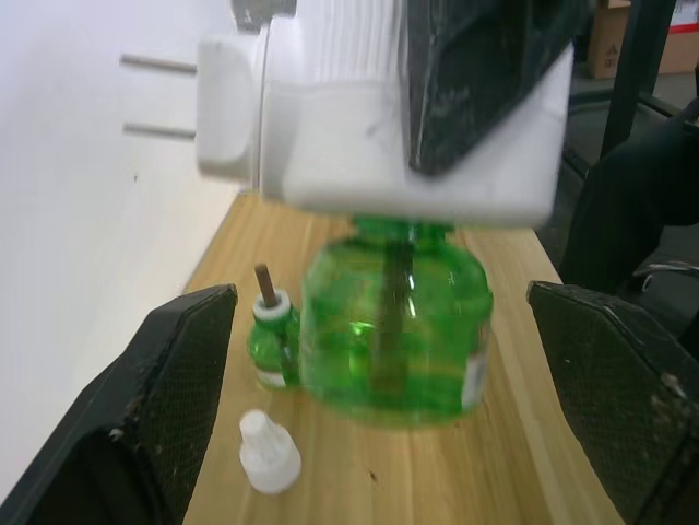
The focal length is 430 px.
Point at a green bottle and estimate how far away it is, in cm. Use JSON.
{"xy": [273, 339], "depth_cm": 22.9}
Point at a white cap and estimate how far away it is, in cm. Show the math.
Location: (270, 458)
Edge pixels: (247, 412), (285, 489)
Size in pixels = sqrt((285 - 247)^2 + (489 - 412)^2) = 86 px
Physical size ≈ 4.1 cm
Distance from the camera = focal length * physical size / size in pixels = 430 * 4.1 / 86 = 20.5 cm
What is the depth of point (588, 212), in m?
0.84
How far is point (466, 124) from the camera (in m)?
0.06
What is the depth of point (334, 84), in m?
0.07
